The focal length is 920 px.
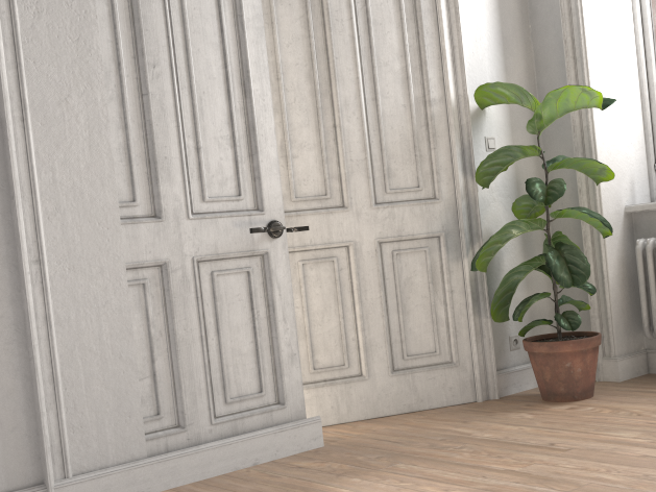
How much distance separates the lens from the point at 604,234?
14.8 ft

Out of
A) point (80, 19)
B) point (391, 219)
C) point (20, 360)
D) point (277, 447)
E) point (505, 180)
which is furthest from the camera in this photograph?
point (505, 180)

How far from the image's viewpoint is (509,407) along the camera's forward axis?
14.9ft

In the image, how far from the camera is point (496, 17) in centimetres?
504

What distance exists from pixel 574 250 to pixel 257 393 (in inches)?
66.5

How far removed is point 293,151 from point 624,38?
202 centimetres

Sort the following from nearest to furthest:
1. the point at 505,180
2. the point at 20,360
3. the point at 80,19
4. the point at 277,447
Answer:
the point at 20,360
the point at 80,19
the point at 277,447
the point at 505,180

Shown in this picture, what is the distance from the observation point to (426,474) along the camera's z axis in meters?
3.41

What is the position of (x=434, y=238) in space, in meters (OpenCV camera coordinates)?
(0.55, -0.04, 4.75)

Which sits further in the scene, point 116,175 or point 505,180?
point 505,180

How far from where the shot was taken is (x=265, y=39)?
4.14m

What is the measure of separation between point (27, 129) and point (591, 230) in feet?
9.73

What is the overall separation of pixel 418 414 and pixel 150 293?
63.0 inches

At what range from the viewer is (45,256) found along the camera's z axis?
3.44 meters

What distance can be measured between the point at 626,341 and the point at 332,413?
1.68 m

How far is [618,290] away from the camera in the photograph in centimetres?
495

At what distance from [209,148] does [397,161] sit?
1.16 meters

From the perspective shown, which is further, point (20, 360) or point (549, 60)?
point (549, 60)

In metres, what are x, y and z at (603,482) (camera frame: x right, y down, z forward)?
(0.92, 0.79, 3.04)

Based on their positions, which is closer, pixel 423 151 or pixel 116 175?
pixel 116 175

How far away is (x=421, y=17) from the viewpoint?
4752mm

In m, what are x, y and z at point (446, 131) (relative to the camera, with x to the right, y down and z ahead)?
(0.62, -0.59, 4.77)

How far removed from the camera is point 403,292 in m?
4.71
